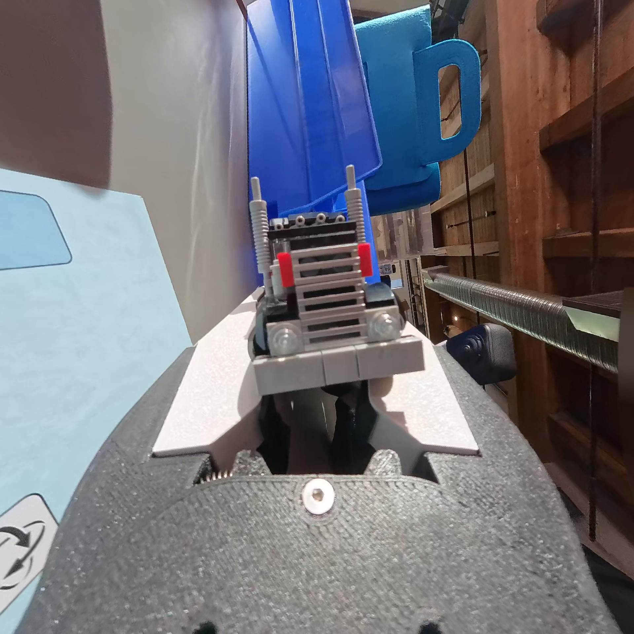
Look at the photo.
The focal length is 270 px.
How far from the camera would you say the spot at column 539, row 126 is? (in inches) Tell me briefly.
About 121.1 inches from the camera.
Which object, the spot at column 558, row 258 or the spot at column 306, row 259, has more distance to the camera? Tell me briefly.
I think the spot at column 558, row 258.
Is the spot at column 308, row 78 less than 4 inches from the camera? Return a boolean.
false
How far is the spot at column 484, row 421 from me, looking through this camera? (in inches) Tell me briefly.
Close to 2.7 inches.
